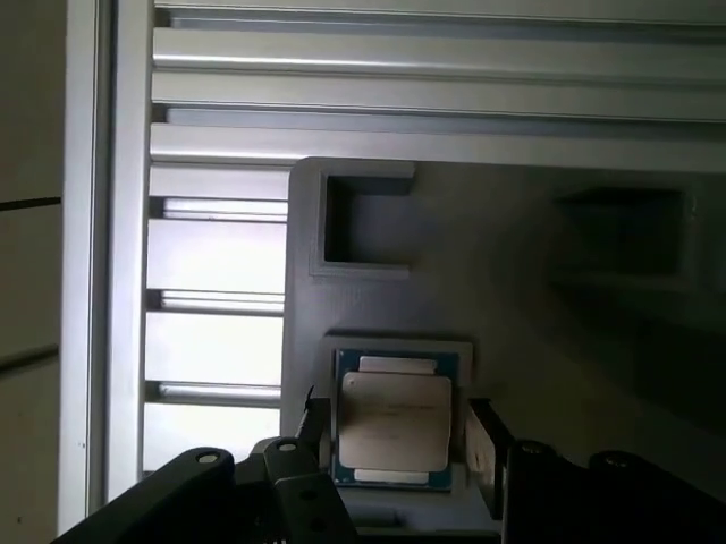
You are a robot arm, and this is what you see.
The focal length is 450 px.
The picture puts the cpu located at (394, 422) at a depth of 16.9 centimeters.
Relative to the camera, the point at (638, 221) sits at a depth of 16.9 centimeters.
Checking the point at (373, 345) against the point at (28, 94), the farther from the camera turns out to be the point at (28, 94).
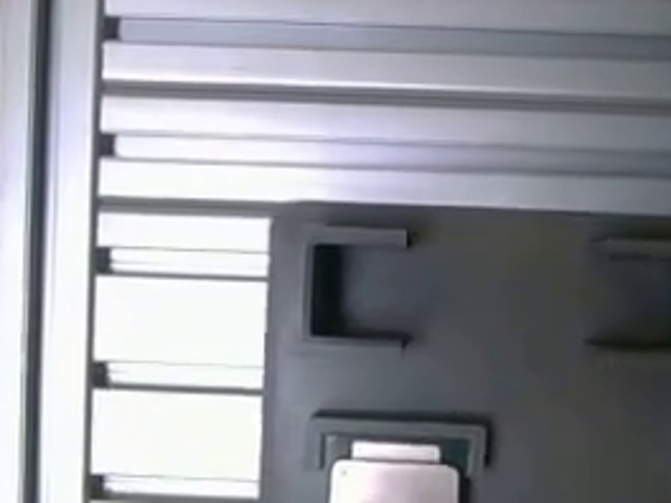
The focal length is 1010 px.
The picture puts the point at (108, 57) at a depth of 35.5 centimeters.
Relative to the camera, the point at (169, 237) sits at a depth of 35.2 centimeters.
